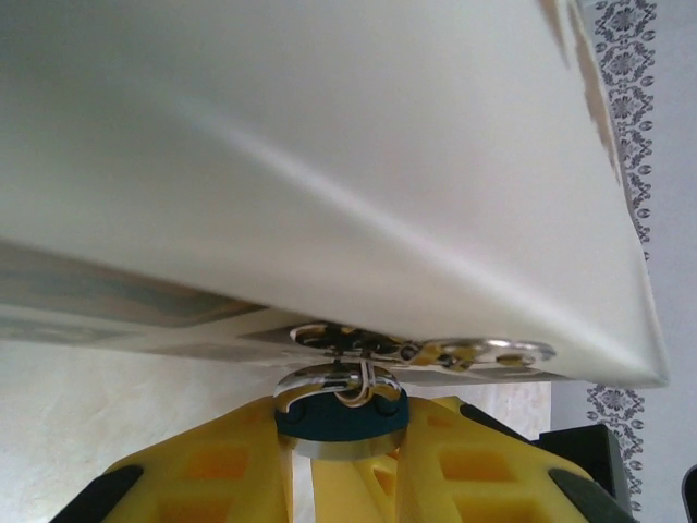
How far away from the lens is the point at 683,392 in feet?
1.854

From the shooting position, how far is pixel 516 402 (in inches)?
18.43

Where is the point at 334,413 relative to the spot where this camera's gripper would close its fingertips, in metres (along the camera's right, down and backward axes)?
(-0.002, -0.007, 0.015)

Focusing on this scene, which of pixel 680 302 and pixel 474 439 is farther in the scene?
pixel 680 302

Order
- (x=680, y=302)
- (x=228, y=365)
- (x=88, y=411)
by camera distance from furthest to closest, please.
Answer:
(x=680, y=302) > (x=228, y=365) > (x=88, y=411)

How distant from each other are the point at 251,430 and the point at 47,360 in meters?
0.077

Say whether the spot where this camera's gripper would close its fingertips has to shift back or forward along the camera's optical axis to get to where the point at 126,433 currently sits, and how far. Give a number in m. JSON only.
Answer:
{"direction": "forward", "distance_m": 0.040}

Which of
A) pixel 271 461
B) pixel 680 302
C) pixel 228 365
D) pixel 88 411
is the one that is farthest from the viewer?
pixel 680 302

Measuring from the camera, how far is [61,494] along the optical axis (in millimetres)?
120

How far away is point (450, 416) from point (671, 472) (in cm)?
70.2

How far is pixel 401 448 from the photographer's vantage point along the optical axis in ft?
0.252

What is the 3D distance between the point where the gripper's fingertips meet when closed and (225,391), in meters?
0.084

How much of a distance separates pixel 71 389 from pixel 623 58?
74.1 cm

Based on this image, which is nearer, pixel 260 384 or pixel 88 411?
pixel 88 411

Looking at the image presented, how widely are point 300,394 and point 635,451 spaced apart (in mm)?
712

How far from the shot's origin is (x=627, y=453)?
1.985 feet

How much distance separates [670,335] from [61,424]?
69.3 cm

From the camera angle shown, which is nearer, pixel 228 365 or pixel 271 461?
pixel 271 461

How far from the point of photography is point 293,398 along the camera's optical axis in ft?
0.263

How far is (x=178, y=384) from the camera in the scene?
14.8 cm

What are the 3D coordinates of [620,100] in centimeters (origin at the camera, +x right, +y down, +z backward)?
(39.3, -23.1, -59.7)

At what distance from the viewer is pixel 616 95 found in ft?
1.962

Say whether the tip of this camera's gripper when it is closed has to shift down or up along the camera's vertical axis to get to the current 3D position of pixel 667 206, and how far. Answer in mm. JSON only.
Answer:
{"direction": "up", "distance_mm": 113}

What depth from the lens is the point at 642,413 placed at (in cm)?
59.3

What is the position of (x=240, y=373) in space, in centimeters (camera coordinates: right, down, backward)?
(-4.0, 4.3, -16.9)

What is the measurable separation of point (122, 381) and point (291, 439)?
0.271 feet

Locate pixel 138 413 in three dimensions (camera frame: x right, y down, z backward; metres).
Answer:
(-0.065, 0.048, -0.137)
